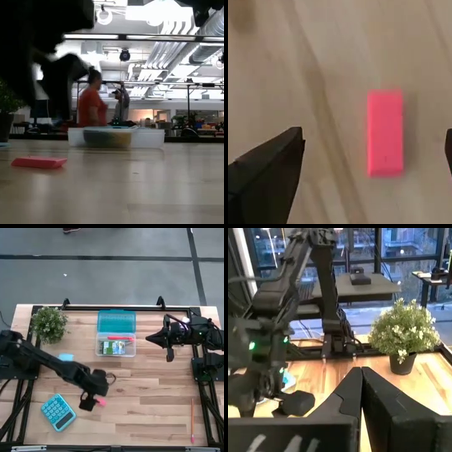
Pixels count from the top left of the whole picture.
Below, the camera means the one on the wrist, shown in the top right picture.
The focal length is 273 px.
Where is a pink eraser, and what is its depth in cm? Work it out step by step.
Location: (385, 133)
Edges: (386, 89), (386, 177)
Apparent size = 177 - 89 = 88 px
Real size ≈ 5.3 cm
Depth = focal length * real size / apparent size = 273 * 5.3 / 88 = 16.4 cm
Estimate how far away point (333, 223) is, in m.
0.164
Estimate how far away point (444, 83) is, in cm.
18.1
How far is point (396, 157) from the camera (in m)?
0.160
